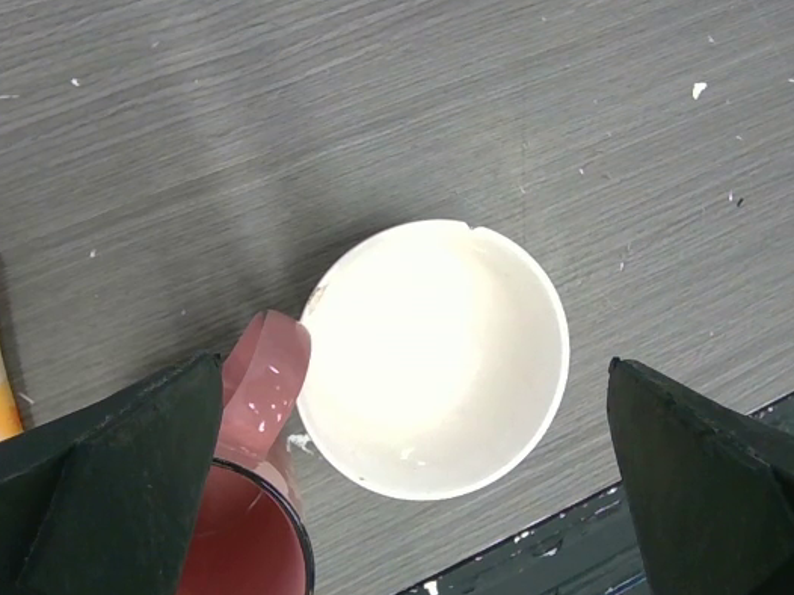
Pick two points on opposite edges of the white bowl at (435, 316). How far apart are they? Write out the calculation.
Physical size ≈ 11.4 cm
Edges: (433, 221), (433, 499)
Size in the image = 499 - 221 = 278 px
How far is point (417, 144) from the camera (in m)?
0.315
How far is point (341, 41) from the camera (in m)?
0.300
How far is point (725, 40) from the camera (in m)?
0.352
